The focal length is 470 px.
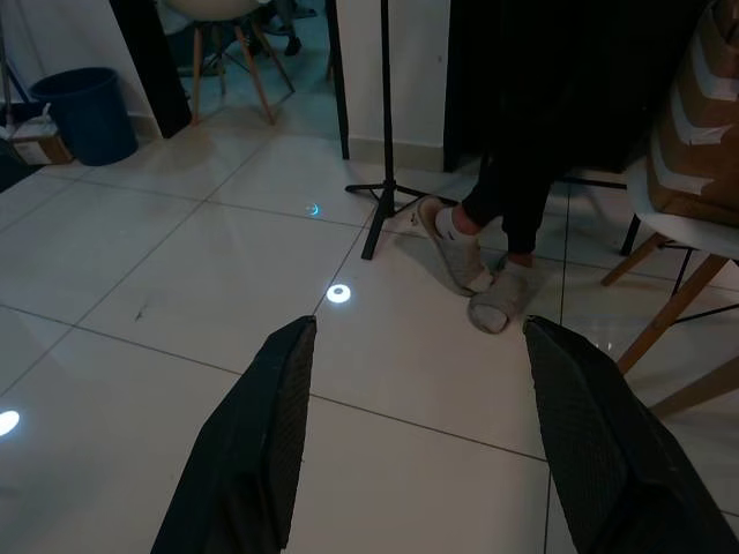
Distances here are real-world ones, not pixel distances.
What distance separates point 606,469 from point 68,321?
1.250 m

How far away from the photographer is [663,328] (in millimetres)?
773

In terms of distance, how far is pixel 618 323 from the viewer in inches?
39.40

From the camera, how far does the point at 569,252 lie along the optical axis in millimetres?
1171

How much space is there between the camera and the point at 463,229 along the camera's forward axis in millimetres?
992

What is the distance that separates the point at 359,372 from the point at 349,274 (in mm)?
282

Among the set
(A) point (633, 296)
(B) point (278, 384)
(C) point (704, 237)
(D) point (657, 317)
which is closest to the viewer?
(B) point (278, 384)

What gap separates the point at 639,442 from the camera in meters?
0.068

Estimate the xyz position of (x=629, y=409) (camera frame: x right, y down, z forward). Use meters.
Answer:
(0.039, 0.021, 0.072)

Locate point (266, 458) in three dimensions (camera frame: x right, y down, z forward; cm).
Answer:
(-1.5, 2.7, 6.8)

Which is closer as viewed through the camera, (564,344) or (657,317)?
(564,344)

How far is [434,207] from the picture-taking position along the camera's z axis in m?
1.055

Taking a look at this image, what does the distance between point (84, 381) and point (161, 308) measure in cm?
21.4

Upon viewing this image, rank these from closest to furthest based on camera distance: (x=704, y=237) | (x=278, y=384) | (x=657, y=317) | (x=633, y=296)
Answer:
(x=278, y=384) < (x=704, y=237) < (x=657, y=317) < (x=633, y=296)

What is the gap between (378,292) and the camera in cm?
110.7

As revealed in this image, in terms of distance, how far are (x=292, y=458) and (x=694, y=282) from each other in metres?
0.827

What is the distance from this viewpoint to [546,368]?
0.094 m

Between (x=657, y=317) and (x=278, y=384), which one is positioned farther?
(x=657, y=317)

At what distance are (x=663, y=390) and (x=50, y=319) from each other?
4.321ft

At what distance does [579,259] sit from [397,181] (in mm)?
563

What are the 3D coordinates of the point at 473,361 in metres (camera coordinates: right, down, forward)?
(0.209, 0.183, 0.958)

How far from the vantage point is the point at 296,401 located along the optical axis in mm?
86

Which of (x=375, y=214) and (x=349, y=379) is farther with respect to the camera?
(x=375, y=214)
